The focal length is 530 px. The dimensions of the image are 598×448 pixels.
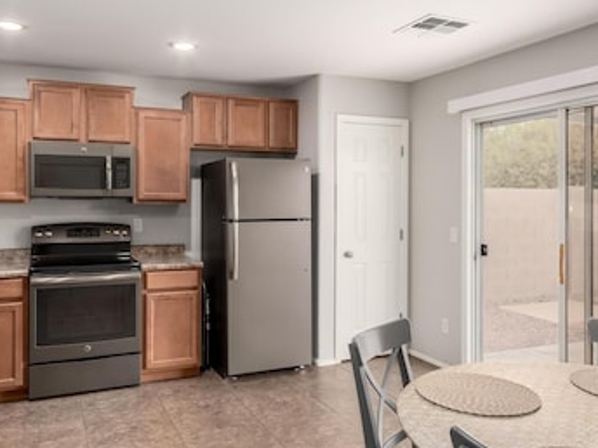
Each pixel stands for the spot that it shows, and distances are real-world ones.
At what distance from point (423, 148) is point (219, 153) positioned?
1.79 m

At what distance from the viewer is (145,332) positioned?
399 centimetres

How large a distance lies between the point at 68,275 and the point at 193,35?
6.15 feet

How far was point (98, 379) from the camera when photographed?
3806 mm

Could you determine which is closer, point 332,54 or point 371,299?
point 332,54

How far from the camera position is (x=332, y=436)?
324 centimetres

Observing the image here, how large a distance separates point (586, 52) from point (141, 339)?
3543 millimetres

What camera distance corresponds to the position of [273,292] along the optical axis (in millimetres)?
4232

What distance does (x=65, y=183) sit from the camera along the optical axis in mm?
3910

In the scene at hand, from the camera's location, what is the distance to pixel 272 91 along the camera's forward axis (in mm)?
4899

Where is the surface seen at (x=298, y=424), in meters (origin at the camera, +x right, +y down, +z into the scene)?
(-0.02, 1.23, 3.39)

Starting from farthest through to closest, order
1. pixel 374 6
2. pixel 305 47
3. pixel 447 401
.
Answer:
pixel 305 47 → pixel 374 6 → pixel 447 401

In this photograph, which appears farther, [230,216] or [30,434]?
[230,216]

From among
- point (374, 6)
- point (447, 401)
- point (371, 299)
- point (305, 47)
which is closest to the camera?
point (447, 401)

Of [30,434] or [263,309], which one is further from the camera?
[263,309]

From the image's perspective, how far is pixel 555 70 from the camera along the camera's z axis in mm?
3432

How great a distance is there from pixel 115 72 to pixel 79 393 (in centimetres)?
252

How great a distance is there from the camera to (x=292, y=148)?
15.5 ft

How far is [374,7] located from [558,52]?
4.47ft

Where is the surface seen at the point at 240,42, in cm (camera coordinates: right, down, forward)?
(-40, -122, 345)

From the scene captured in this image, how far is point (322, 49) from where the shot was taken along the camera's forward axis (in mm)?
3654

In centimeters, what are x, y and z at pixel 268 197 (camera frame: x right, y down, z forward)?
(-25, -22, 414)

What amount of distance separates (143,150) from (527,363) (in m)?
3.13
